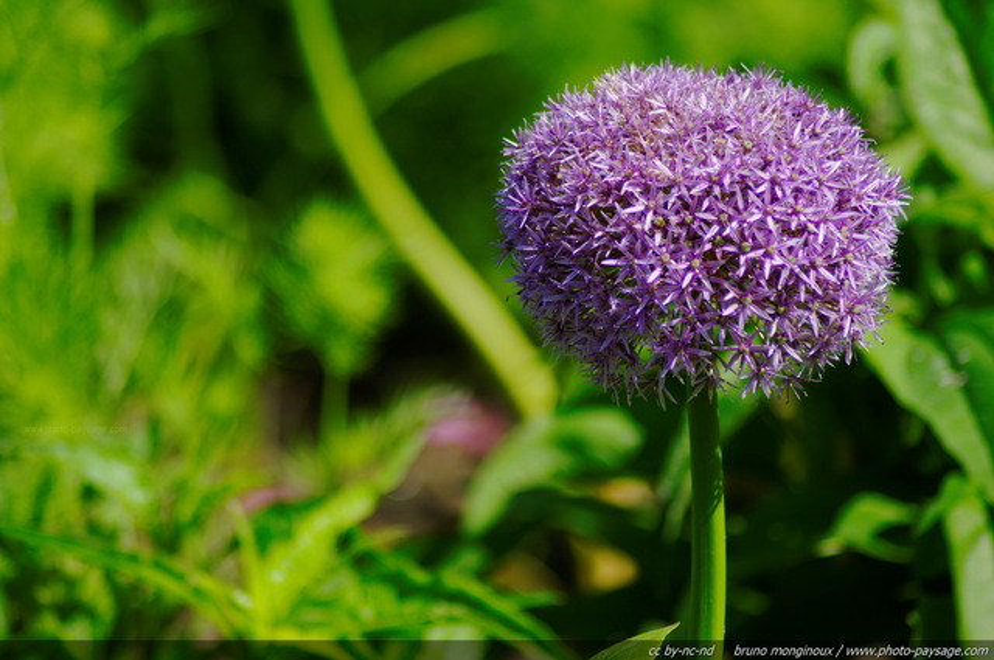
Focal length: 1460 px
- What is the direct line distance between the flower stem at (x=705, y=522) and the point at (x=522, y=210)?
- 10.6 cm
- What is the direct line distance between the point at (x=746, y=280) and the point at (x=581, y=246)?
- 4.6 cm
- What's the depth to the point at (x=522, y=210)?
- 42.1 cm
- If I'm looking through this camera, how far away is the flower stem at (x=705, y=522)?
- 42.9 cm
- Camera-to-point at (x=581, y=246) range?
- 40.7 cm
- Work out which of the point at (x=901, y=434) and the point at (x=746, y=280) is closer to the camera.
- the point at (x=746, y=280)
